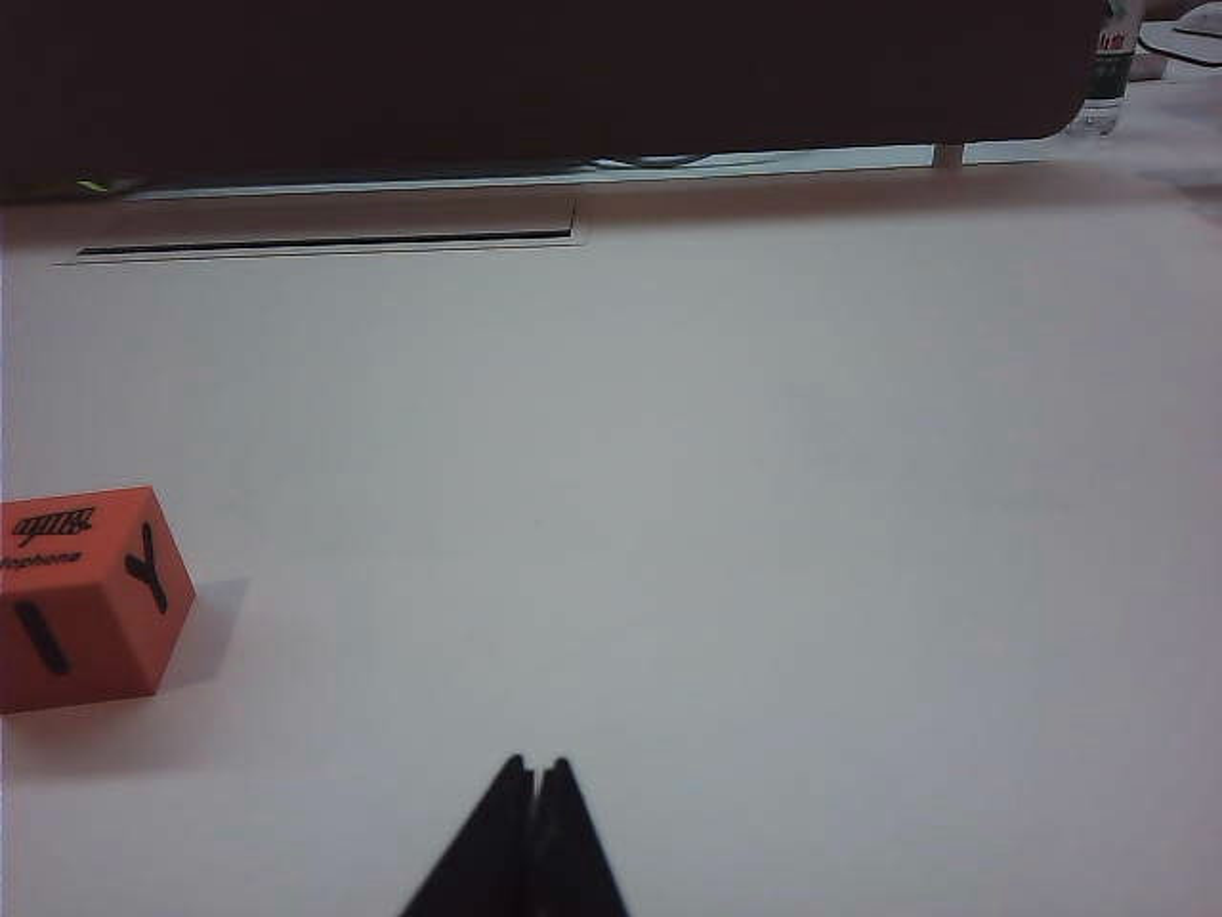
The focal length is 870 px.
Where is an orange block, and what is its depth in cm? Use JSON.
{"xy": [88, 595], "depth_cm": 26.4}
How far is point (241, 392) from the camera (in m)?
0.463
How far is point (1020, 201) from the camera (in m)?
0.660
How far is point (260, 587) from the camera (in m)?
0.332
